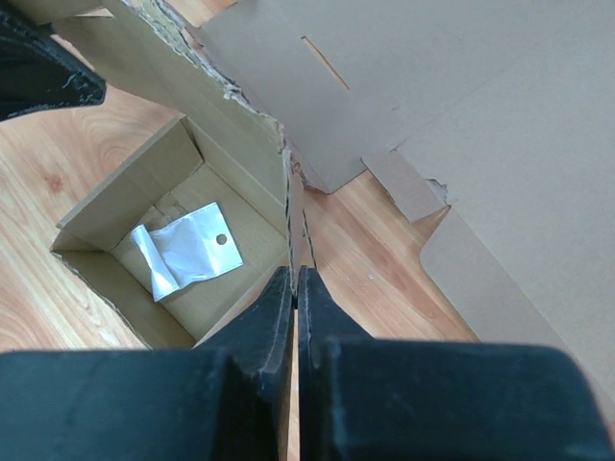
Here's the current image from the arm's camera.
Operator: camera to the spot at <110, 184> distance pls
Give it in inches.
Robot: 9.9 in from the camera.
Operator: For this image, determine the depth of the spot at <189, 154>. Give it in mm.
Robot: About 292 mm from the camera.
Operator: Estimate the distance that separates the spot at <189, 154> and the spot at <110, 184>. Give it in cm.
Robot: They're about 6.2 cm apart.
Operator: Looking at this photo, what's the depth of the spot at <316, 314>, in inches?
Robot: Estimated at 3.8 in.
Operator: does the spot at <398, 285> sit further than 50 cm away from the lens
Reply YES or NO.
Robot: NO.
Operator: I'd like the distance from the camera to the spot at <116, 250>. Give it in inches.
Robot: The depth is 11.8 in.
